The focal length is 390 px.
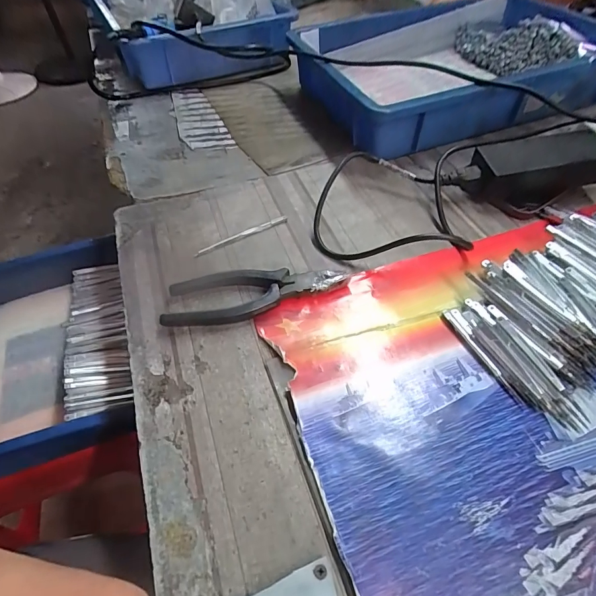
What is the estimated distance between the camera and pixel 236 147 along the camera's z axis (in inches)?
20.61

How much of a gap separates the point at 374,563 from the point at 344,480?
0.159 ft

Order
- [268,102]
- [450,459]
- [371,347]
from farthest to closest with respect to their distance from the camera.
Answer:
[268,102]
[371,347]
[450,459]

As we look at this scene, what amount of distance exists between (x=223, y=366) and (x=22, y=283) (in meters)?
0.397

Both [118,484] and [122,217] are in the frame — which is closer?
[122,217]

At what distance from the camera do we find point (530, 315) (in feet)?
1.045

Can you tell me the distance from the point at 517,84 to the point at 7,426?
725 mm

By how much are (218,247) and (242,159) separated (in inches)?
6.31

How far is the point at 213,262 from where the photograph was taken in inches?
15.35

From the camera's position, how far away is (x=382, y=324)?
340 millimetres

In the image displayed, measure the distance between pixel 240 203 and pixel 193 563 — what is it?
337 mm

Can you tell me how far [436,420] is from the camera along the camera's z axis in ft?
0.947

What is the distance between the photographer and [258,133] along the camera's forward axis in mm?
528

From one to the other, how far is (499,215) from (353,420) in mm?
299

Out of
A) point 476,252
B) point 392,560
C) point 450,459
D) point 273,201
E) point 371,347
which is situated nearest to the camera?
point 392,560

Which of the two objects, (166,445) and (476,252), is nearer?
(166,445)

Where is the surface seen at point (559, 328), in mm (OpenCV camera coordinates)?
(206, 24, 306)

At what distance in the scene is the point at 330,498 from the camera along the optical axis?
254 mm

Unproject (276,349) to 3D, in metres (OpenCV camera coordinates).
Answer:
(-0.018, 0.043, 0.321)

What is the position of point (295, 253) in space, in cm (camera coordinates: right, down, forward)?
(-0.2, -4.6, 39.9)

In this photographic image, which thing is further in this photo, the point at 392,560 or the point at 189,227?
the point at 189,227

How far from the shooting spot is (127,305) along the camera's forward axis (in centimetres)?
35.5

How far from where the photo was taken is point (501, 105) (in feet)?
1.591
